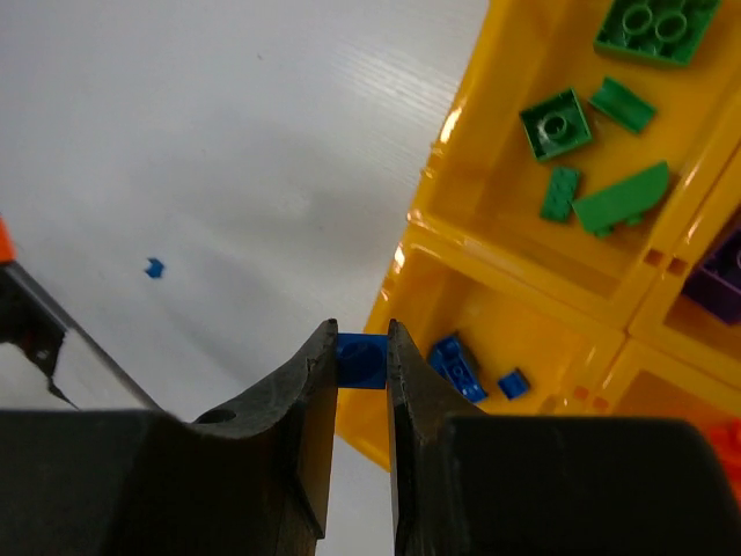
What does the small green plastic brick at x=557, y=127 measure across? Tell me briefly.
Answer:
It's about 3.2 cm across.
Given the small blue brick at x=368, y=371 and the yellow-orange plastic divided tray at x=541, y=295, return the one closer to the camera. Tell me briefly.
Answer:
The small blue brick, by the look of it.
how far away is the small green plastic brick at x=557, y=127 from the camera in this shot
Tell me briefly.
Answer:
26.1 cm.
